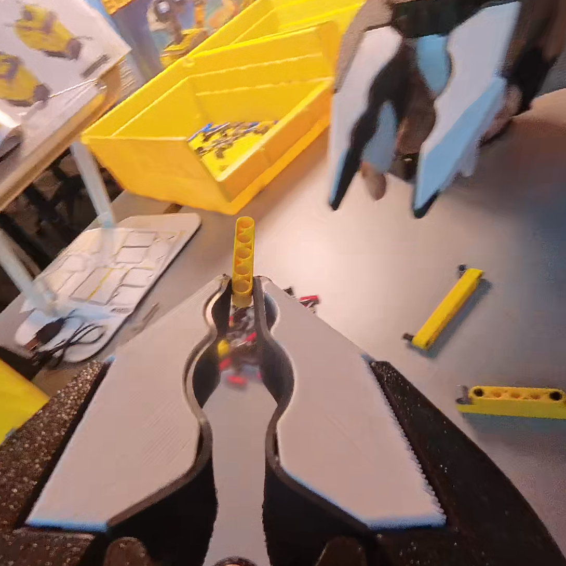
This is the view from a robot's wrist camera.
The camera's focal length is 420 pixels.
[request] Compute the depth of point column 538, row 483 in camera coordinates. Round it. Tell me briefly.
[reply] Looking through the camera, point column 538, row 483 is about 20 cm away.
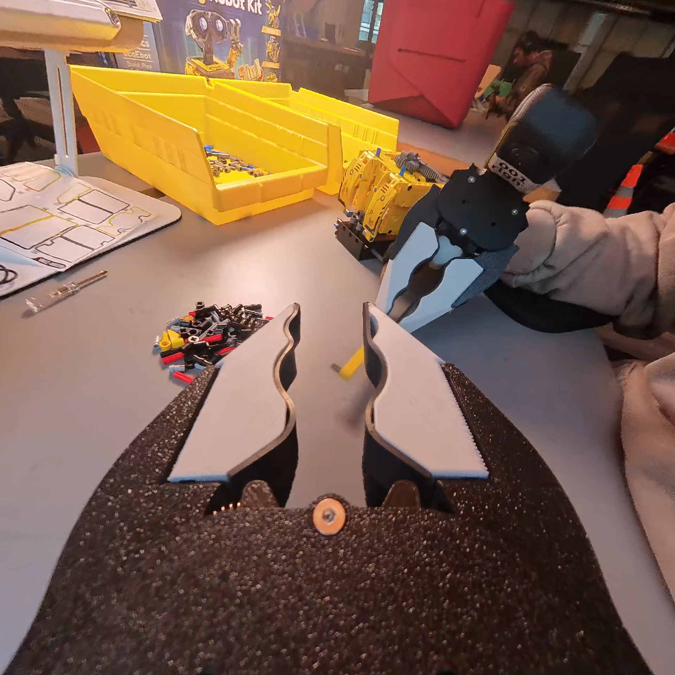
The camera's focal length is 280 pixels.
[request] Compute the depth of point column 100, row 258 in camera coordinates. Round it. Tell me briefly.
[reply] Looking through the camera, point column 100, row 258 is about 28 cm away.
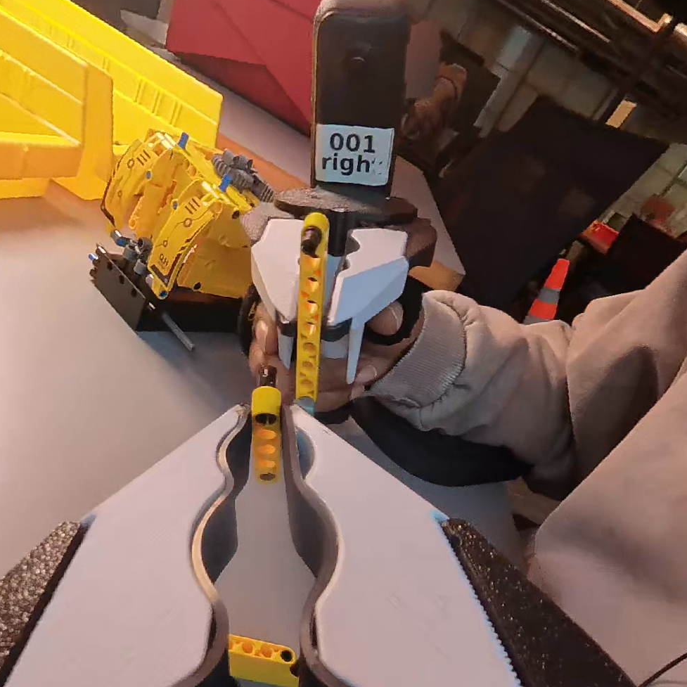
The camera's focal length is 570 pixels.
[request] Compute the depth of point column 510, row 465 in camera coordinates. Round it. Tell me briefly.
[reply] Looking through the camera, point column 510, row 465 is about 46 cm away.
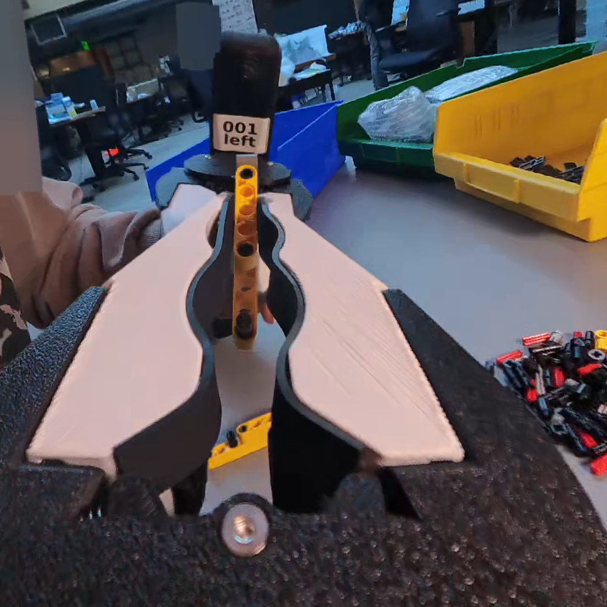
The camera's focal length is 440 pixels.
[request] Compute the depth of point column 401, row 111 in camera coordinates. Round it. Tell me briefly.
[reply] Looking through the camera, point column 401, row 111 is about 54 cm away.
